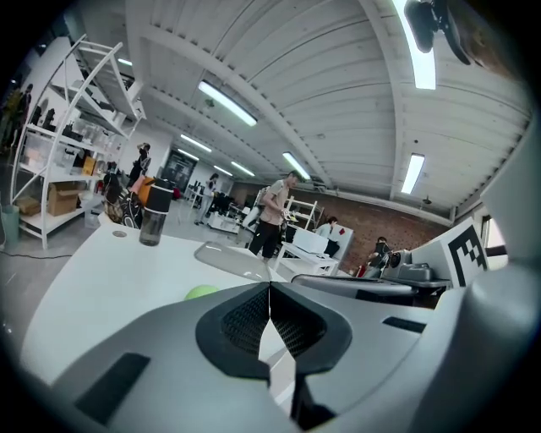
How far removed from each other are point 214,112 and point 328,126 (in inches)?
106.80

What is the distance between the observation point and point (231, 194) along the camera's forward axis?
20.095ft

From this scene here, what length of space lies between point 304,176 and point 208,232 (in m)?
3.10

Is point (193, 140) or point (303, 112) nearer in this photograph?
point (303, 112)

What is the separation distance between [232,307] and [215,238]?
3.32 m

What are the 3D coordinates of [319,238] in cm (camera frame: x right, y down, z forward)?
(63.4, 26.7, 154.6)

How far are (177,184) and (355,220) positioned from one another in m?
7.08

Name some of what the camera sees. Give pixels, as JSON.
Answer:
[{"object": "cabbage", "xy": [200, 293]}]

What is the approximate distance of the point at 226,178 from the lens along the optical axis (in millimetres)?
6023

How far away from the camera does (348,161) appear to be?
2589 millimetres

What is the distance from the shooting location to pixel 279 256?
5.459ft

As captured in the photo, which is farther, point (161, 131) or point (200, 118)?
point (161, 131)

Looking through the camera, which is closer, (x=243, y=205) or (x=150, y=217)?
(x=150, y=217)

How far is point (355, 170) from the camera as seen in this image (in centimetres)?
276.0

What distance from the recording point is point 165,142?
4.06 m

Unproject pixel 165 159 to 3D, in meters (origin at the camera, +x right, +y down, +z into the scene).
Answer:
(-4.528, -2.522, 4.390)

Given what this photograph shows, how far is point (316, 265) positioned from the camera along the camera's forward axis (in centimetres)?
129.1

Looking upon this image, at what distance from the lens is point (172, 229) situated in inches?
92.02
